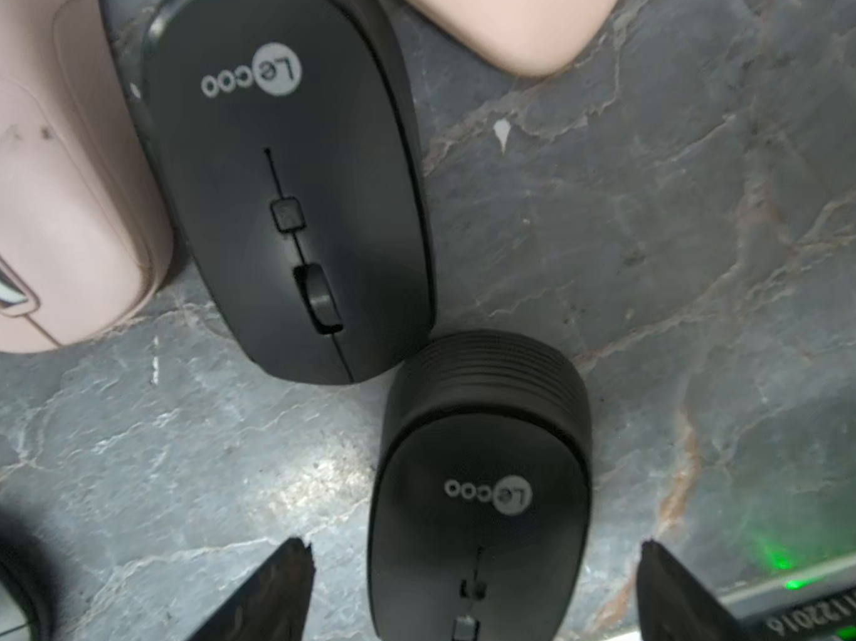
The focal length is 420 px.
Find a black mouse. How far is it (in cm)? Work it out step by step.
Location: (277, 98)
Endpoints: (167, 194), (417, 139)
Size in pixels = sqrt((417 - 167)^2 + (194 - 139)^2) = 256 px
Real size ≈ 5.6 cm
Distance from the camera = focal length * real size / size in pixels = 420 * 5.6 / 256 = 9.2 cm
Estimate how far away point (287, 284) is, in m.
0.099
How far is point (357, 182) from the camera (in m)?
0.093
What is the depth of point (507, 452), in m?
0.100
